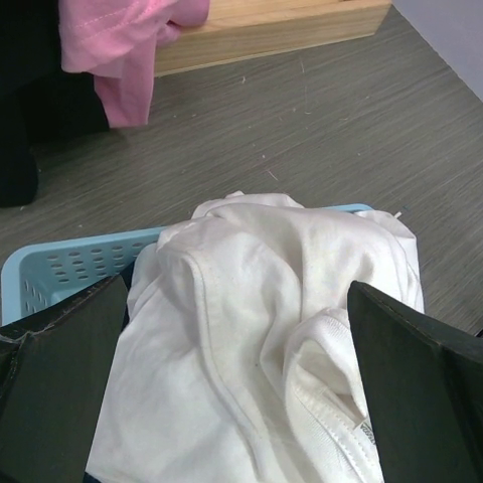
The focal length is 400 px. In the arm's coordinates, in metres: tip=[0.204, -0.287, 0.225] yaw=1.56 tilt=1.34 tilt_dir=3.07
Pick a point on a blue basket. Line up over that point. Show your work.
Blue basket: at (43, 274)
Spot straight below the gripper: (210, 324)
Gap right in the picture ≈ -0.110 m
Gap up in the picture ≈ 0.057 m
Picture right, in the arm's axes = (cos(yaw), sin(yaw)) = (cos(1.56), sin(1.56)) = (0.011, 1.000)
Picture up, in the arm's axes = (-sin(yaw), cos(yaw)) = (-1.000, 0.011)
Move = gap right * picture right + gap up * picture up = -0.110 * (0.011, 1.000) + 0.057 * (-1.000, 0.011) = (-0.058, -0.109) m
New position = tip + move = (0.204, -0.287) + (-0.058, -0.109) = (0.146, -0.396) m
Distance to move = sqrt((-0.058)^2 + (-0.109)^2) = 0.123 m
Lined up before the move (within 0.02 m)? 0.123 >= 0.02, so no
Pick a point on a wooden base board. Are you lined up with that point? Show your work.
Wooden base board: at (243, 29)
Spot straight below the gripper: (210, 324)
Gap right in the picture ≈ 0.041 m
Gap up in the picture ≈ 0.369 m
Picture right, in the arm's axes = (cos(yaw), sin(yaw)) = (cos(1.56), sin(1.56)) = (0.011, 1.000)
Picture up, in the arm's axes = (-sin(yaw), cos(yaw)) = (-1.000, 0.011)
Move = gap right * picture right + gap up * picture up = 0.041 * (0.011, 1.000) + 0.369 * (-1.000, 0.011) = (-0.369, 0.045) m
New position = tip + move = (0.204, -0.287) + (-0.369, 0.045) = (-0.165, -0.242) m
Distance to move = sqrt((-0.369)^2 + 0.045^2) = 0.372 m
Lined up (within 0.02 m)? 0.372 >= 0.02, so no
